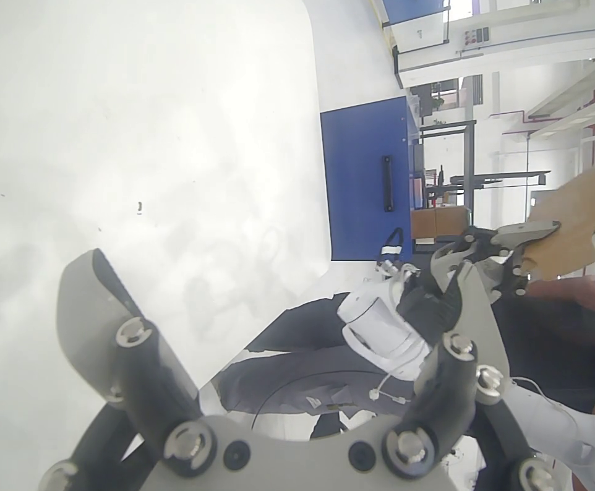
Estimate the distance between the camera and the surface at (132, 96).
Answer: About 26.7 cm.
Compare the surface at (460, 73) with the surface at (253, 68): which one is closer to the camera?
Answer: It looks like the surface at (253, 68) is nearer.
Is the surface at (560, 31) farther from the camera than the surface at (206, 299)? Reply YES or NO.
Answer: YES
Estimate the camera's range to the surface at (434, 15).
Answer: Depth: 452.2 cm.
Distance of the surface at (42, 43) relative to the surface at (434, 15)?
Answer: Roughly 603.8 cm.
Is the gap between the camera and the surface at (42, 43) smaller than 40 cm? Reply YES or NO.
Answer: YES
